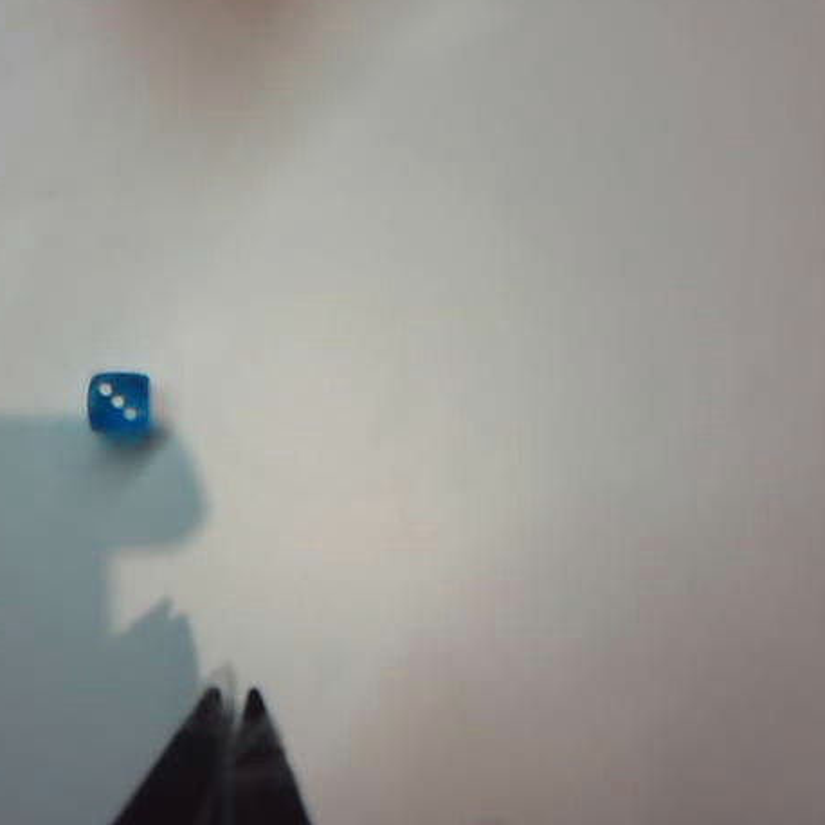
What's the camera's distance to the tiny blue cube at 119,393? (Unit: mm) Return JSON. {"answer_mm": 161}
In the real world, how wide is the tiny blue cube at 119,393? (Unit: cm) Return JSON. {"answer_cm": 1.1}
